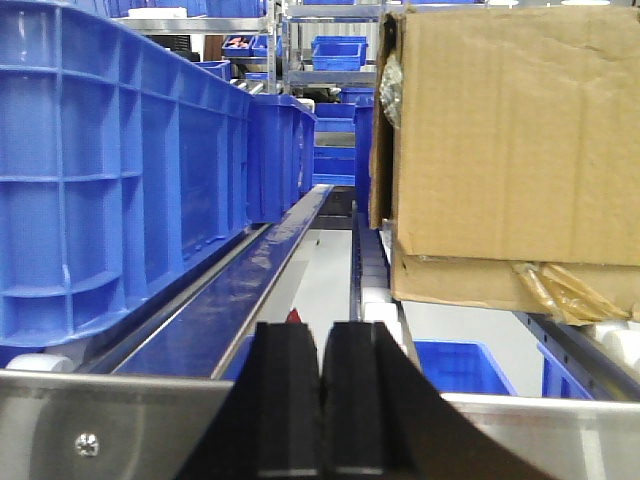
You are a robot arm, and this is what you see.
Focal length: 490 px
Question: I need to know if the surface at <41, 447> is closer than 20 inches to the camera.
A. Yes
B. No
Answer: A.

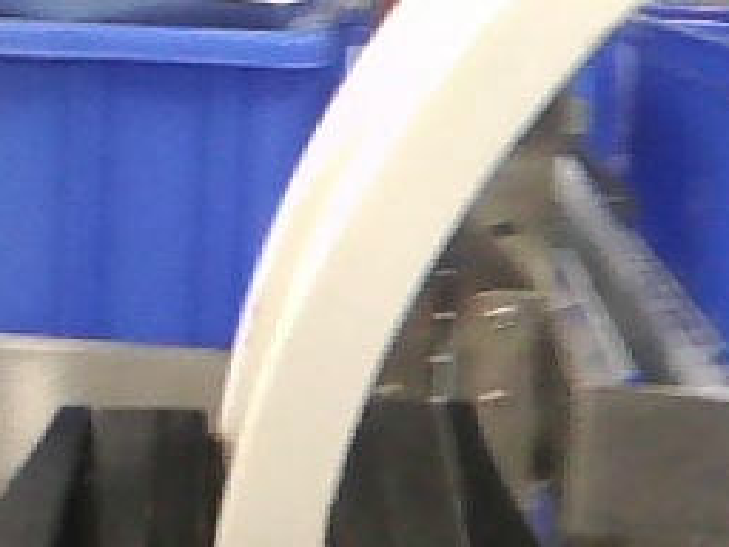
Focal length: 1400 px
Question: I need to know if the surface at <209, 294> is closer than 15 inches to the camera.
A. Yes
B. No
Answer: B.

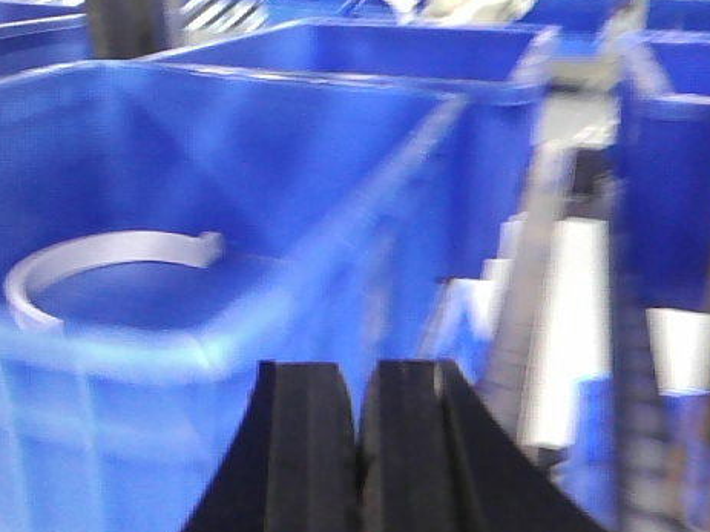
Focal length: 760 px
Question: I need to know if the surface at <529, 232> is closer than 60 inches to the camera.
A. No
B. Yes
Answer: B.

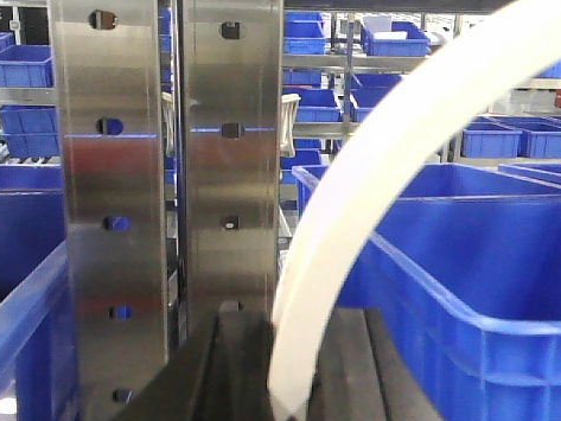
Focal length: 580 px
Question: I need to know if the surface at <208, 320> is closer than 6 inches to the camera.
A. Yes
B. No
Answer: A.

